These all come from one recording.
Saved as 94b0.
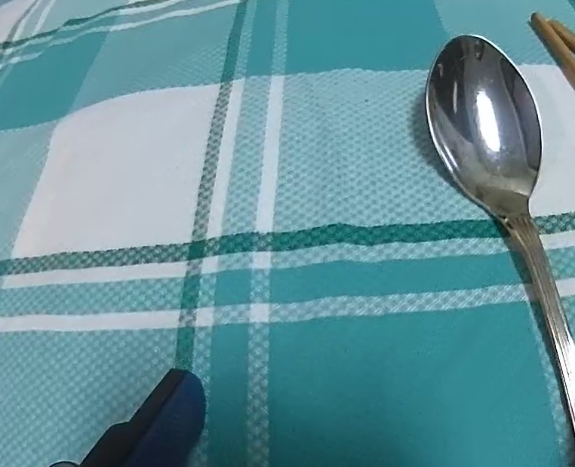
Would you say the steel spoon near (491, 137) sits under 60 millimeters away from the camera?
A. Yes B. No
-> B.
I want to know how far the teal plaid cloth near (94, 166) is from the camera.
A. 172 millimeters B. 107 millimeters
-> A.
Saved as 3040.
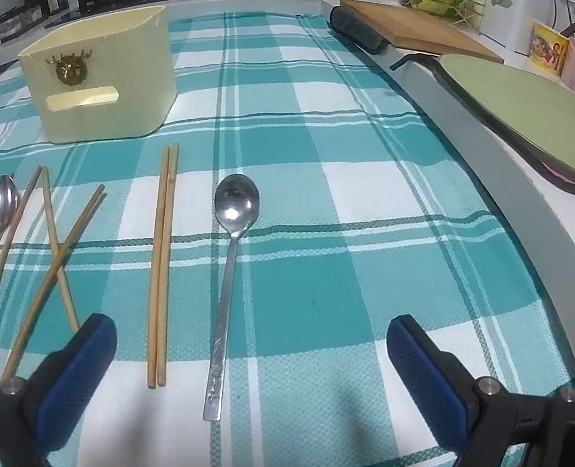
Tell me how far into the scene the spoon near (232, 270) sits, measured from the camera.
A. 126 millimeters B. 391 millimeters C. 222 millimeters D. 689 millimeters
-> C.
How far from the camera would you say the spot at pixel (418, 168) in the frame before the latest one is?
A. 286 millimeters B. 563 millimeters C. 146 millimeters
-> C.
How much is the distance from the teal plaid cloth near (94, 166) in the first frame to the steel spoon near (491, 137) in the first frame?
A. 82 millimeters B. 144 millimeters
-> B.
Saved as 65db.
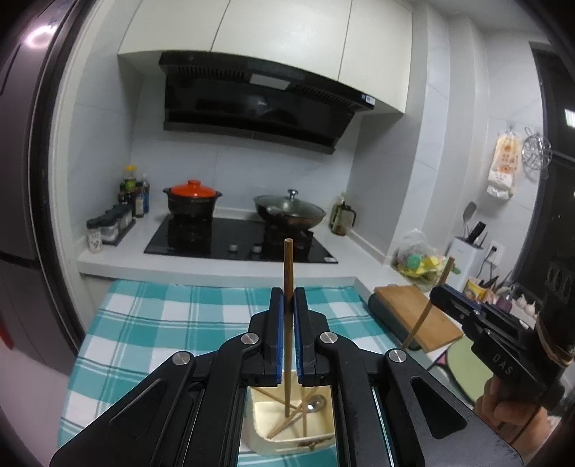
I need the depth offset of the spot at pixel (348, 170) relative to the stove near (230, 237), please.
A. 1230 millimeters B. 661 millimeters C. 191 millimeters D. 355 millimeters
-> D.
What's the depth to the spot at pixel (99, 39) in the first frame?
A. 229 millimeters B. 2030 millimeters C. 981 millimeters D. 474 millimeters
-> A.
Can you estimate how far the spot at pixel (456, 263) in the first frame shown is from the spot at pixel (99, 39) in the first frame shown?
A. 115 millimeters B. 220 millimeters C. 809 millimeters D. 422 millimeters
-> B.
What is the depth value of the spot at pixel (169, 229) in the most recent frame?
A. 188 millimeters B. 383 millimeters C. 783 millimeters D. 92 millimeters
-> C.
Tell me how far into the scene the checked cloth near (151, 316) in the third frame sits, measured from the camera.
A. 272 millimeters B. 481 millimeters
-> B.
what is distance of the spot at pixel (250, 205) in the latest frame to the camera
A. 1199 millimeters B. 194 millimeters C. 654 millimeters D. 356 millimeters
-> A.
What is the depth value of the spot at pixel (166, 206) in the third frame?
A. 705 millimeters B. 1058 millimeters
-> B.
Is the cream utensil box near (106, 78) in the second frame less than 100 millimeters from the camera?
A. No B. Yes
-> A.
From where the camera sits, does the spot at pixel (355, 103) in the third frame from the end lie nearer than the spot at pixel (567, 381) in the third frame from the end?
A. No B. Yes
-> A.
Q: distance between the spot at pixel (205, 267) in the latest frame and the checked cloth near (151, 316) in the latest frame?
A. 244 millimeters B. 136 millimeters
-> A.
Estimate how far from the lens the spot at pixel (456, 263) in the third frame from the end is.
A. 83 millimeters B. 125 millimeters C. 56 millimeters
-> B.
